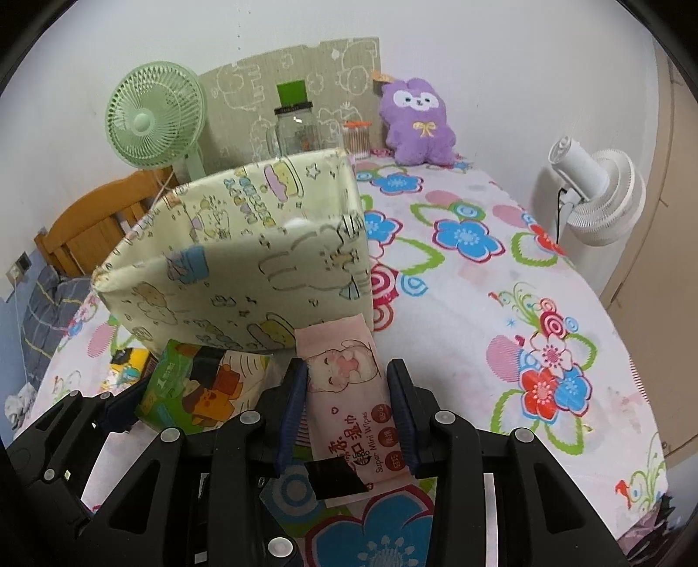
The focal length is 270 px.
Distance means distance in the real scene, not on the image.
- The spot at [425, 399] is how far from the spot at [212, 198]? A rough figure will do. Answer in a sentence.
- The spot at [425, 399] lies at a distance from the spot at [212, 198] of about 27 centimetres.
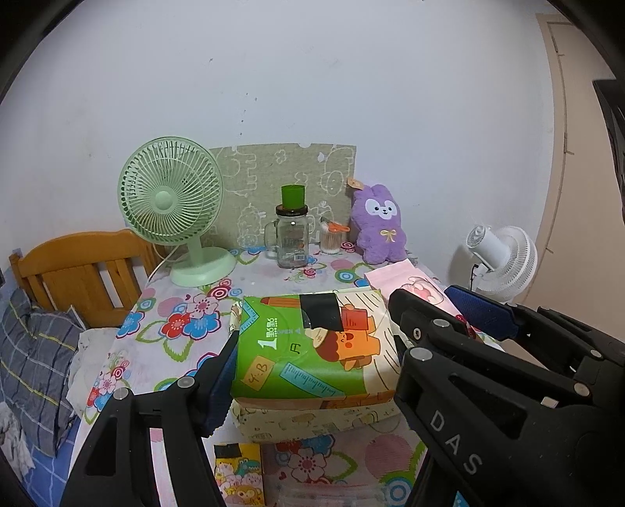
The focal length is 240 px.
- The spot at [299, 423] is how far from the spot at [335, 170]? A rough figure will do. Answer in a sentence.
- The spot at [299, 423] lies at a distance from the spot at [335, 170] of about 59 centimetres.
